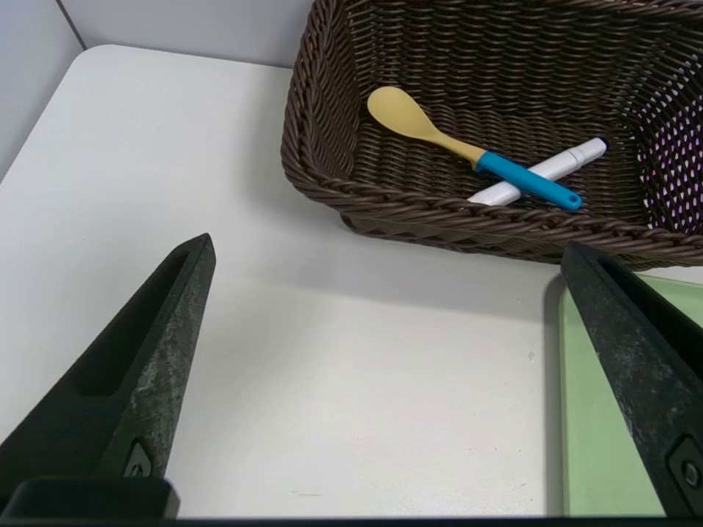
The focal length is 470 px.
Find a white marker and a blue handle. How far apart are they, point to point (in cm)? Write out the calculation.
White marker: at (552, 169), depth ≈ 34.9 cm
Blue handle: at (493, 163), depth ≈ 34.2 cm
Difference across the image ≈ 4.6 cm
Depth difference = 34.9 − 34.2 = 0.7 cm
Straight-line distance = √(difference across the image² + depth difference²) = √(4.6² + 0.7²) = 4.7 cm
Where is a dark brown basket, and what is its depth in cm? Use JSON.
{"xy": [536, 75], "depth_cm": 36.9}
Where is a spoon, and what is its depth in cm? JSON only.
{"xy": [396, 110], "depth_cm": 37.2}
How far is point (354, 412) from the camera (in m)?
0.296
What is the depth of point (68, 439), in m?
0.066
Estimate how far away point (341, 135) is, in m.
0.339
